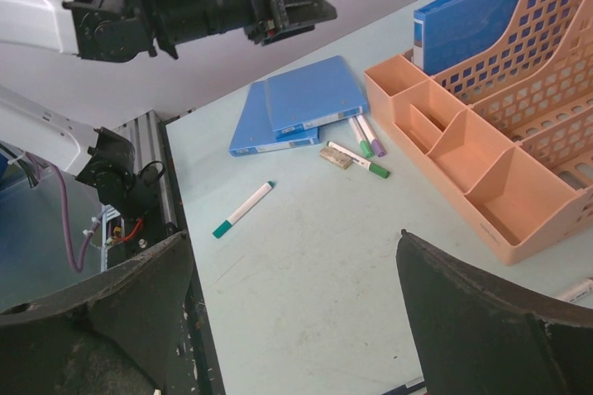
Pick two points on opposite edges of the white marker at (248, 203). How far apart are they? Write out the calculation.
True size ~ 12.3 cm
Edge pixels: (214, 236), (272, 182)
Size in pixels = sqrt((272 - 214)**2 + (236 - 182)**2) = 79 px
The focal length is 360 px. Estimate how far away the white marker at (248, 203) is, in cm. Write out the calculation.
Depth = focal length * true size / size in pixels = 360 * 12.3 / 79 = 56.1 cm
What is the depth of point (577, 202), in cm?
33.9
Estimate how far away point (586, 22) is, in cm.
41.2
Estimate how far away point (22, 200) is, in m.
0.76
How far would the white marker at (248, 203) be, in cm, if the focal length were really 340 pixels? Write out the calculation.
Depth = focal length * true size / size in pixels = 340 * 12.3 / 79 = 52.9 cm
